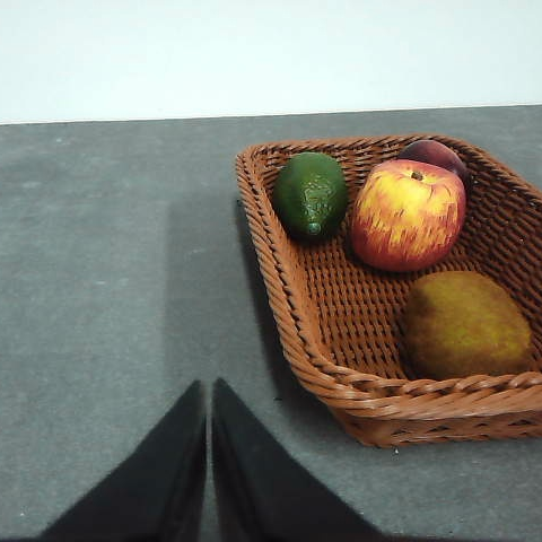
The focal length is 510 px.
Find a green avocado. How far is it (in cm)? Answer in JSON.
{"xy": [311, 192], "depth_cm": 36.1}
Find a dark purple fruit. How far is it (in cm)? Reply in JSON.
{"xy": [437, 154], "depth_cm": 37.0}
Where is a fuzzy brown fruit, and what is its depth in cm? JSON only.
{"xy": [469, 325], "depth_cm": 24.2}
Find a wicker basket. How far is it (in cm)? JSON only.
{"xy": [314, 340], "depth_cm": 21.9}
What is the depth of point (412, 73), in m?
0.675
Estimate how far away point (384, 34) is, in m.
0.645
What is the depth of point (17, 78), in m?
0.651
